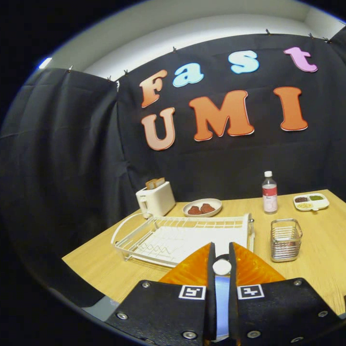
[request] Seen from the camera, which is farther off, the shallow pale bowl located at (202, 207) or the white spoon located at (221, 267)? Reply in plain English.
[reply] Looks like the shallow pale bowl.
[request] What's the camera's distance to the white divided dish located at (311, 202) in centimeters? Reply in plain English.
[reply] I'd estimate 44.4 centimeters.
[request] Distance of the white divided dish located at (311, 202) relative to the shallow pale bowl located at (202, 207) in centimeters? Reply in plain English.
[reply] It comes to 50.2 centimeters.
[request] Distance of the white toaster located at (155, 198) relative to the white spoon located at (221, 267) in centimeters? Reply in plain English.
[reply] I'd say 64.9 centimeters.
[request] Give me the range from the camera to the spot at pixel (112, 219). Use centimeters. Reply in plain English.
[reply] Approximately 107.5 centimeters.
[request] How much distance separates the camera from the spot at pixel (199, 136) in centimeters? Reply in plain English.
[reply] Around 89.2 centimeters.
